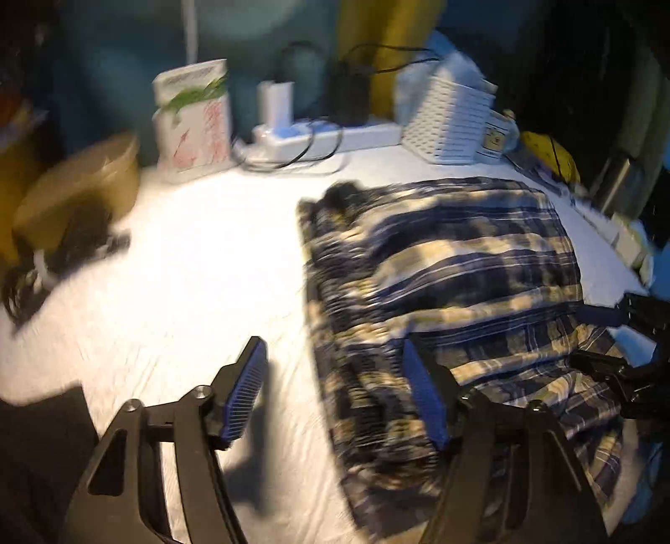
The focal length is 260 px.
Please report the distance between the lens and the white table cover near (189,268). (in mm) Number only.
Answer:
159
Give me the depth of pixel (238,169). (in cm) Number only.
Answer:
24.5
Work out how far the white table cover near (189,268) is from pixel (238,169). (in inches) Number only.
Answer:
5.4
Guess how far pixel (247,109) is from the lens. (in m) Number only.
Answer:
0.257
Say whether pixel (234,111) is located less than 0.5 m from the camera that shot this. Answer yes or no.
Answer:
Yes
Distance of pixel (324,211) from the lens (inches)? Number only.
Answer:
6.6
